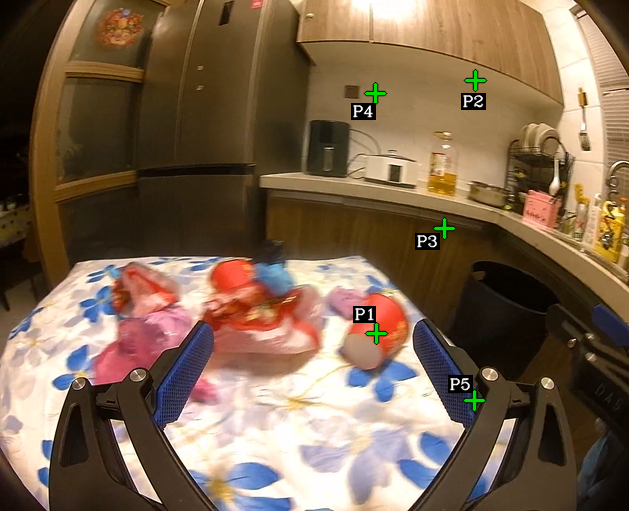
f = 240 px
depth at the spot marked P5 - 55 mm.
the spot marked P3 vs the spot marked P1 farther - The spot marked P3.
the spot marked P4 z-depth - 1181 mm.
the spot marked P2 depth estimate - 885 mm.
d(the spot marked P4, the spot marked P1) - 1450 mm.
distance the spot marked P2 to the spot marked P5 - 1628 mm.
